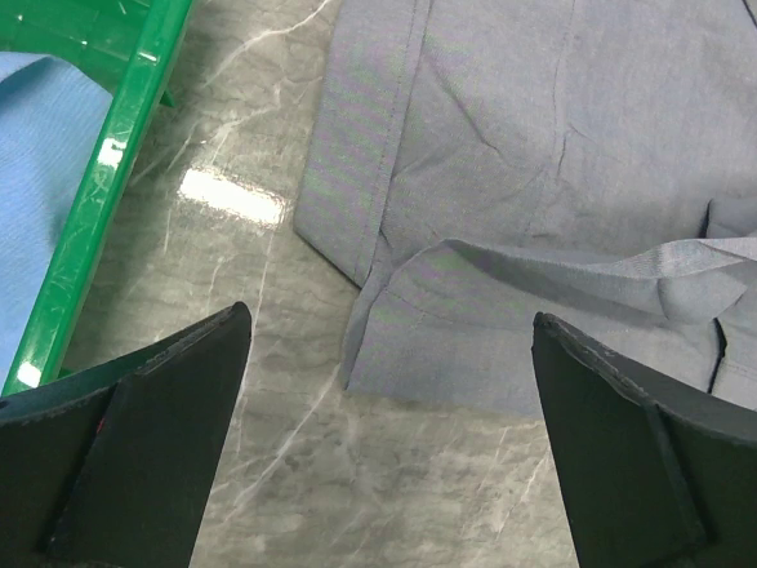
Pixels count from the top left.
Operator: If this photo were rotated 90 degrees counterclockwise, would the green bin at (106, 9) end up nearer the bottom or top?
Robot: bottom
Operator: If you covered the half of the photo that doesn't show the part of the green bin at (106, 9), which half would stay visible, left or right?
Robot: left
